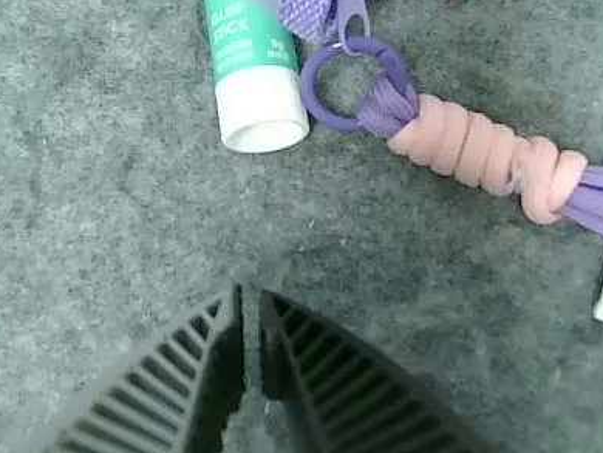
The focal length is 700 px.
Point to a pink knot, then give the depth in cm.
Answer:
[486, 152], 15.2 cm

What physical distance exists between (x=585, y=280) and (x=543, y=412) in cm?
3.0

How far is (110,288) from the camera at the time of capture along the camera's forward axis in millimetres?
158

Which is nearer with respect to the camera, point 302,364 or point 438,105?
point 302,364

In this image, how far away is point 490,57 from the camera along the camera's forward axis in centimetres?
17.0

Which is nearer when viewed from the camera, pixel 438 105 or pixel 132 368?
pixel 132 368

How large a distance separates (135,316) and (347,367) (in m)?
0.064

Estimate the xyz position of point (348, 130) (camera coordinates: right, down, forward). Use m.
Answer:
(0.011, -0.023, 0.165)

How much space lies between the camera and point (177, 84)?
0.170 m

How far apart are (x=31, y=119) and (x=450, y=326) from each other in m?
0.110

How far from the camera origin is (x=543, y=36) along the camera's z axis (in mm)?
172

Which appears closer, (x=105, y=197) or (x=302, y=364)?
(x=302, y=364)

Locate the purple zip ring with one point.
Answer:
[336, 81]

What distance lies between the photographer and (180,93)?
0.555 feet

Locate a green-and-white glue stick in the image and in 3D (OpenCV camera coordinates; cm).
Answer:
[240,56], at (-1.4, -3.8, 15.3)

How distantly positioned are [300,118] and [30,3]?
79 millimetres

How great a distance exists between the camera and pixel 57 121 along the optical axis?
168mm

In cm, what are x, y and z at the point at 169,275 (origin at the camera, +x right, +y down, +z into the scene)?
(-3.0, 1.1, 15.9)

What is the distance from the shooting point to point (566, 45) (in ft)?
0.561

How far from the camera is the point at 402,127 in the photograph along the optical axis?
6.08 inches
